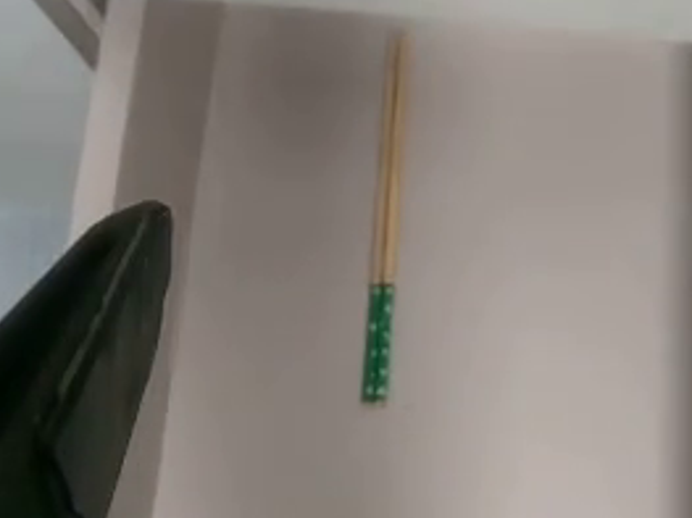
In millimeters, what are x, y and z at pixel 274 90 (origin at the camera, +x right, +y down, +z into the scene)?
(-40, -98, 507)

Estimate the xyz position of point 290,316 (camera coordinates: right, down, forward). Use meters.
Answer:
(-0.030, 0.033, 0.500)

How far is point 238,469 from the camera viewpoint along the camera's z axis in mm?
501

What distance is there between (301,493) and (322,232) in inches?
5.87

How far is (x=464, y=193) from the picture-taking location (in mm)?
489

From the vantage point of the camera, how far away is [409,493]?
1.609 ft

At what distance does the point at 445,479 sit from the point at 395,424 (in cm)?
4.2

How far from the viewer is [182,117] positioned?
0.478 meters

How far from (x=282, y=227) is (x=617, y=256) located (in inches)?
7.59

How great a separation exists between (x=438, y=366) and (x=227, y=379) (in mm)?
120

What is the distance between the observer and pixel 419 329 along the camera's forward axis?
49.3 cm

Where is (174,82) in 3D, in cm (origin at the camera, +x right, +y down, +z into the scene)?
(-8.7, -9.2, 46.0)

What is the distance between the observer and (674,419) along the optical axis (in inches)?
18.80

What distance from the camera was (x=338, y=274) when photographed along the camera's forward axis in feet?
1.629

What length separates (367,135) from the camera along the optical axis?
0.499 meters

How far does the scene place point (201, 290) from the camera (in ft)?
1.666

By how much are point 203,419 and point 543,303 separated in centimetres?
20.5

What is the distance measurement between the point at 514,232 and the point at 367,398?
127mm
